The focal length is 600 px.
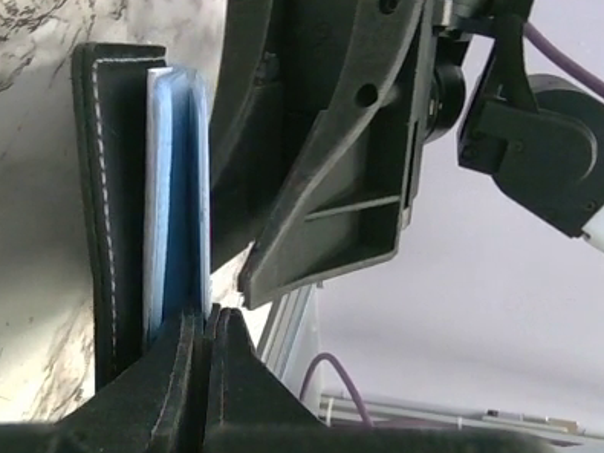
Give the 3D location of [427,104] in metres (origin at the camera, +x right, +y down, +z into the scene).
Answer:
(0.049, -0.048, 0.244)

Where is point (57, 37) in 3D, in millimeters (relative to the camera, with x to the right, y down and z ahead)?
(-87, -67, 205)

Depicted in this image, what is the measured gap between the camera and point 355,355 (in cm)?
77.6

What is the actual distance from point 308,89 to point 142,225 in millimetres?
135

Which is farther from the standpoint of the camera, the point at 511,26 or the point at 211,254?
the point at 511,26

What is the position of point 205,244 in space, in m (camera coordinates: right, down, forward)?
(-0.021, 0.004, 0.128)

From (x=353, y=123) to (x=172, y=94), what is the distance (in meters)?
0.100

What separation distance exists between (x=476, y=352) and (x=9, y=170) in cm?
64.3

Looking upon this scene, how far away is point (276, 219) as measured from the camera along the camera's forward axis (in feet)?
0.628

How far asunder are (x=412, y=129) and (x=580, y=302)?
0.504 m

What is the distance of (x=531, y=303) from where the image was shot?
0.667m

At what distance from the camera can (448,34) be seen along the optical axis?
301 mm

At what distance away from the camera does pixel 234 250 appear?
228 mm

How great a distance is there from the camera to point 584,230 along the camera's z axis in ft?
1.009

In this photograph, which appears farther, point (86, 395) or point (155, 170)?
point (86, 395)

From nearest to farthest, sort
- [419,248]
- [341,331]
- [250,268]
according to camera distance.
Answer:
[250,268], [419,248], [341,331]

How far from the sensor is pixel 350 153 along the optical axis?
8.76 inches

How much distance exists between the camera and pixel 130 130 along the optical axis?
117 mm

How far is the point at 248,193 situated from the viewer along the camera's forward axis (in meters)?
0.229

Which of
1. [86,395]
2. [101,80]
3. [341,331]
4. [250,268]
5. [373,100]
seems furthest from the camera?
[341,331]

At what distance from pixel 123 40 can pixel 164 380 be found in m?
0.197

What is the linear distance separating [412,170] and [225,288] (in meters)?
0.203

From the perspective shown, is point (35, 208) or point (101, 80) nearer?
point (101, 80)
